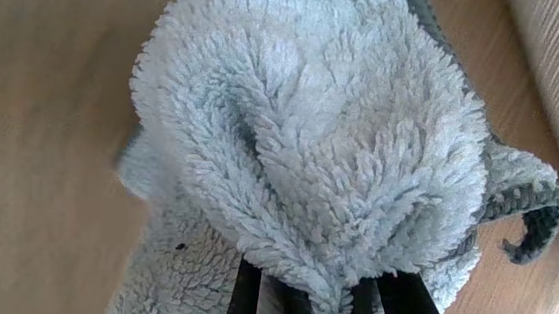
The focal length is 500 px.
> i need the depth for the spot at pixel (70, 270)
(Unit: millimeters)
230
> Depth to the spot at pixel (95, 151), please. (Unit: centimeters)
22.3
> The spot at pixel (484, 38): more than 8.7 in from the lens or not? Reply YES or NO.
YES.
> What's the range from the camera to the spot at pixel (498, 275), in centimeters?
36.7
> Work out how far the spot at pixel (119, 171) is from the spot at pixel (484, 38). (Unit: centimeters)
21.9
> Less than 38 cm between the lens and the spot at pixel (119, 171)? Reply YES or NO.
YES.
